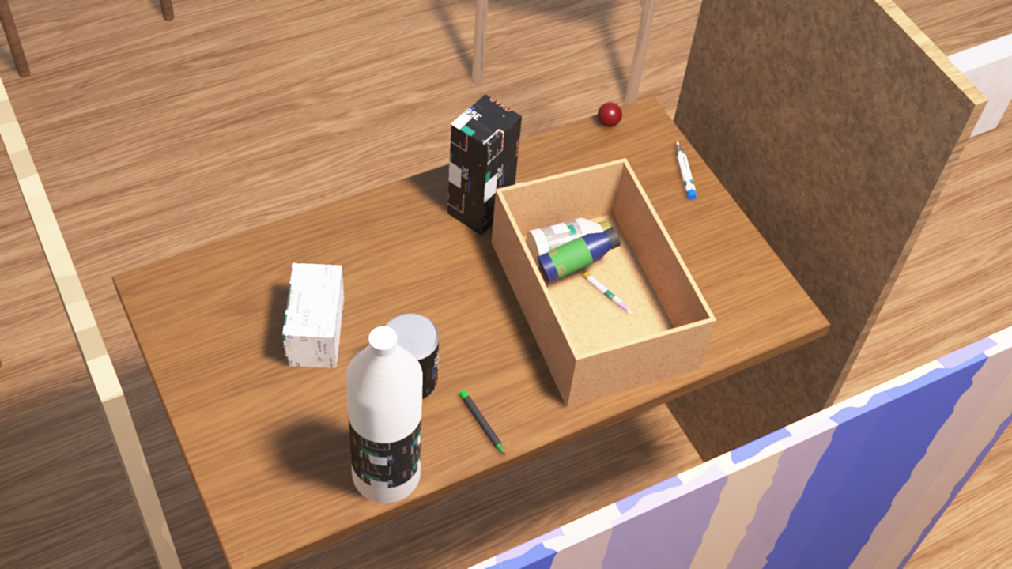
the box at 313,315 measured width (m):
0.07
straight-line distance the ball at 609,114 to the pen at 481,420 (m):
0.58
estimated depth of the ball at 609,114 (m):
2.03
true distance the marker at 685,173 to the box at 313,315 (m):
0.64
